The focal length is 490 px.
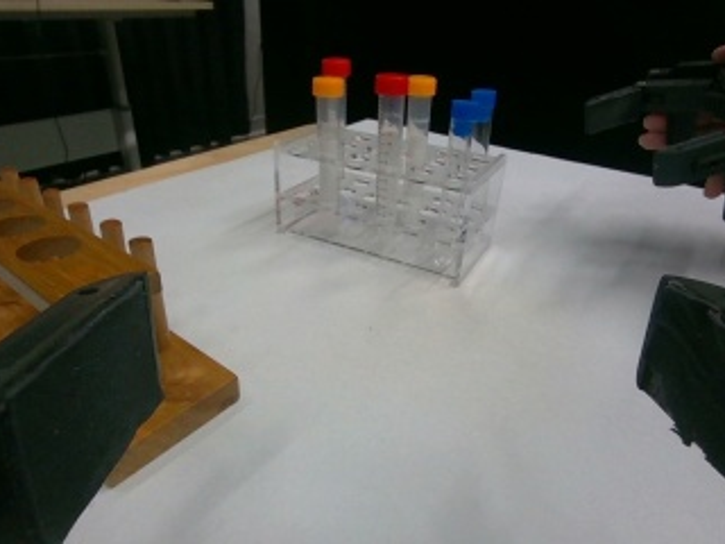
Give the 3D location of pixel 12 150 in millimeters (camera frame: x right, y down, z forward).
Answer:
(-1099, -381, 1508)

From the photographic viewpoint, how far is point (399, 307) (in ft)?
1.032

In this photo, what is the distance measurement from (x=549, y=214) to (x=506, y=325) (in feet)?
0.645

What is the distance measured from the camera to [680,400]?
0.080 metres

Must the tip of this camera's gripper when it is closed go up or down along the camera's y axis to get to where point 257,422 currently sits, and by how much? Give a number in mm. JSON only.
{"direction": "down", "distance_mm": 62}

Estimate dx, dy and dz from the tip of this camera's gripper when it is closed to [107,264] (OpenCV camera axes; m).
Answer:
(-0.100, -0.011, 0.064)

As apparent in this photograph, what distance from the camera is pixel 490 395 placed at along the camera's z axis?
0.814 ft

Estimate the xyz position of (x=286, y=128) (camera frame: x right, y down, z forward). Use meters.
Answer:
(-0.252, -0.477, 1.625)

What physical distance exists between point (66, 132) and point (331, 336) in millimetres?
1723

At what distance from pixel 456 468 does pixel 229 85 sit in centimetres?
271.4

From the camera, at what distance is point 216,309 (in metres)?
0.302

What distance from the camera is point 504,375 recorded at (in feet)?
0.860

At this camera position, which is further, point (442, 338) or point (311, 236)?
point (311, 236)

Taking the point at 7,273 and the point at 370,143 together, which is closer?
the point at 7,273

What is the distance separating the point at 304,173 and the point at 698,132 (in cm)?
29.6

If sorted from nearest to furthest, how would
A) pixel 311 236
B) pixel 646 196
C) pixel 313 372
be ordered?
pixel 313 372 → pixel 311 236 → pixel 646 196

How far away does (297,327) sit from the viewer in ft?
0.953

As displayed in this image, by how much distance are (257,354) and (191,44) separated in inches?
97.20

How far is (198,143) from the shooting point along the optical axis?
8.430 ft

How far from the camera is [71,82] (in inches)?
75.82

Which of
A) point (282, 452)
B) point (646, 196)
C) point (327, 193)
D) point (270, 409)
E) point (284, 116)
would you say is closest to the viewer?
point (282, 452)

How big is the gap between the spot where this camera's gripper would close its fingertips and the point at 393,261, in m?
0.253

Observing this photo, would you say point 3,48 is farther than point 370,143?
Yes

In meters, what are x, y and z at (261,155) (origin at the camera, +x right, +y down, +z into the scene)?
(-0.119, -0.138, 0.578)

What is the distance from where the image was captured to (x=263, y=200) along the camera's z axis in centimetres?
45.6

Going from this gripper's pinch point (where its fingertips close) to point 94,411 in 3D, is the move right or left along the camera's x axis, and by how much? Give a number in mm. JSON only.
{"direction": "left", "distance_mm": 43}

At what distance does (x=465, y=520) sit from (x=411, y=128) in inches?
10.51
